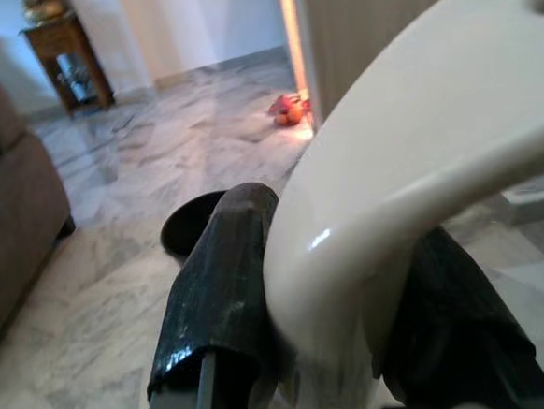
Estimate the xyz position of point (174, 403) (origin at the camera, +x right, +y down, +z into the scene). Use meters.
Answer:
(-0.019, 0.038, 0.072)

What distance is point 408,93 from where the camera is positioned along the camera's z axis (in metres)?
0.072

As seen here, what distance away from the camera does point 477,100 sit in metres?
0.061

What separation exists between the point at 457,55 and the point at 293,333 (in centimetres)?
5.7

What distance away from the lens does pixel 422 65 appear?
7.3 centimetres

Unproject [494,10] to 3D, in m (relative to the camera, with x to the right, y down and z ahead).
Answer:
(0.039, -0.034, 0.066)

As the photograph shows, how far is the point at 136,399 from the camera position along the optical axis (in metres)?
0.931

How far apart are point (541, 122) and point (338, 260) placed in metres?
0.038

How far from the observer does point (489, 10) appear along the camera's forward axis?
67mm

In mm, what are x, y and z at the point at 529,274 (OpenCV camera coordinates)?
(641, 175, 954)

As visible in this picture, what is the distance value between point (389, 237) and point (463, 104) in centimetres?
2.5

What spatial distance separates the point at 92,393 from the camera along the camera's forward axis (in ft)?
3.166

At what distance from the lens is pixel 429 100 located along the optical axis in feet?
0.221

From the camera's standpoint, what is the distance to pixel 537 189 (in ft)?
3.365

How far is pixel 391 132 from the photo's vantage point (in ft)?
0.232

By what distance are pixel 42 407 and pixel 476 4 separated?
122.6cm
